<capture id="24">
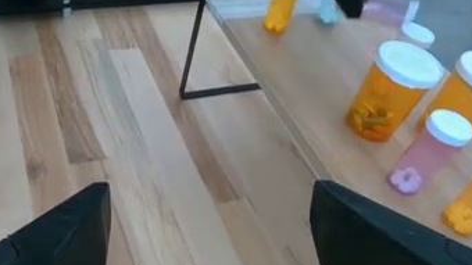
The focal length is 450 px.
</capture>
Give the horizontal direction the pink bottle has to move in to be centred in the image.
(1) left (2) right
(1)
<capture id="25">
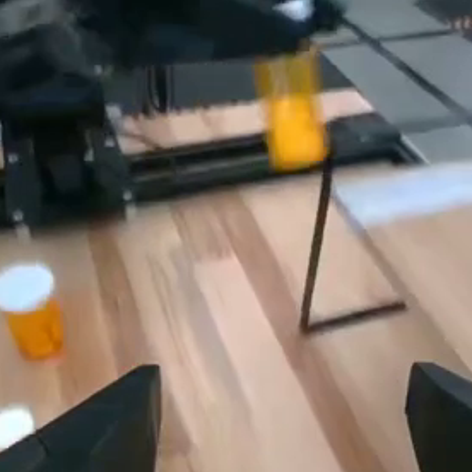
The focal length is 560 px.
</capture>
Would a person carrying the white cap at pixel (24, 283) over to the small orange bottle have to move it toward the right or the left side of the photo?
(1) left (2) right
(2)
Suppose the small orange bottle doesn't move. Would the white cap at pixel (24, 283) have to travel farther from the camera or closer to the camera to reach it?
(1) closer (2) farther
(1)
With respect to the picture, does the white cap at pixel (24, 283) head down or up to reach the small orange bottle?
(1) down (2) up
(2)
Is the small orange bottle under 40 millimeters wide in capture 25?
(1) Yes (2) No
(1)
